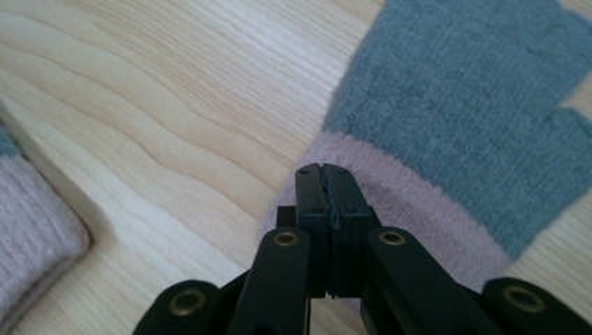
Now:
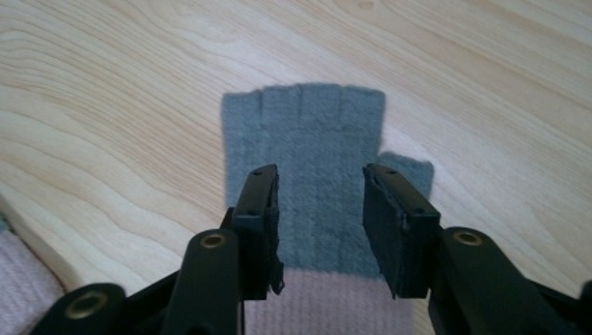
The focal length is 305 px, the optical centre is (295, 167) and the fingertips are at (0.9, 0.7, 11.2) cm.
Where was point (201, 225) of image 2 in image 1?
[261, 165]
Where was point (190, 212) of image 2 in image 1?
[247, 149]
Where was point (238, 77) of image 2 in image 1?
out of view
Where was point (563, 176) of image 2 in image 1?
out of view
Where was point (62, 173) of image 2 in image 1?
[86, 94]
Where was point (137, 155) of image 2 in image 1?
[181, 76]
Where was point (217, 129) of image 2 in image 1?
[284, 49]
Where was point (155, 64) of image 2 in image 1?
out of view
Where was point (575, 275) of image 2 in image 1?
out of view
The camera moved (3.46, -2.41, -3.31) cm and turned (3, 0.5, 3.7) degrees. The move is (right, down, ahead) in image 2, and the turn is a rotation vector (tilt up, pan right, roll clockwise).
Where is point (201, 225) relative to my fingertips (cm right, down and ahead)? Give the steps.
Match in image 1: (261, 165)
Lens distortion: small
With the camera's turn undone = (261, 165) rotated by (-3, -0.5, -3.7) degrees = (259, 183)
Parallax in x = 259 - 201 = 58 px
Pixels from centre = 259 - 295 = -36 px
Depth = (focal length * move right - pixels from centre * move ahead) / parallax = (305 * 3.46 - (-36) * (-3.31)) / 58 = (1055.3 - 119.16) / 58 = 936.14 / 58 = 16.1 cm
Right of the camera = (x - centre x) * depth / focal length = (201 - 295) * 16.1 / 305 = -5.0 cm
Down from the camera = (y - centre y) * depth / focal length = (225 - 167) * 16.1 / 305 = 3.1 cm
From the fingertips = (right, down, depth) - fingertips = (-5.0, 3.1, 16.1) - (0.9, 0.7, 11.2) = (-5.9, 2.4, 4.9) cm
Would closing now pinch that exact spot? no
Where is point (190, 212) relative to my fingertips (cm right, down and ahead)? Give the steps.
Match in image 1: (247, 149)
Lens distortion: small
With the camera's turn undone = (247, 149) rotated by (-3, -0.5, -3.7) degrees = (244, 168)
Parallax in x = 244 - 190 = 54 px
Pixels from centre = 244 - 295 = -51 px
Depth = (focal length * move right - pixels from centre * move ahead) / parallax = (305 * 3.46 - (-51) * (-3.31)) / 54 = (1055.3 - 168.81) / 54 = 886.49 / 54 = 16.4 cm
Right of the camera = (x - centre x) * depth / focal length = (190 - 295) * 16.4 / 305 = -5.6 cm
Down from the camera = (y - centre y) * depth / focal length = (212 - 167) * 16.4 / 305 = 2.4 cm
From the fingertips = (right, down, depth) - fingertips = (-5.6, 2.4, 16.4) - (0.9, 0.7, 11.2) = (-6.5, 1.7, 5.2) cm
Would closing now pinch that exact spot? no
